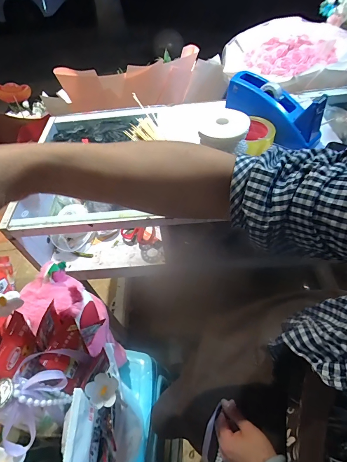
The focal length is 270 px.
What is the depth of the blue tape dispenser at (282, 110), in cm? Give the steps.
Edge pixels: (226, 95), (320, 126)
Real span ~ 21.4 cm
Span in pixels = sqrt((320 - 226)**2 + (126 - 95)**2) = 99 px
Depth = focal length * real span / span in pixels = 270 * 21.4 / 99 = 58.4 cm
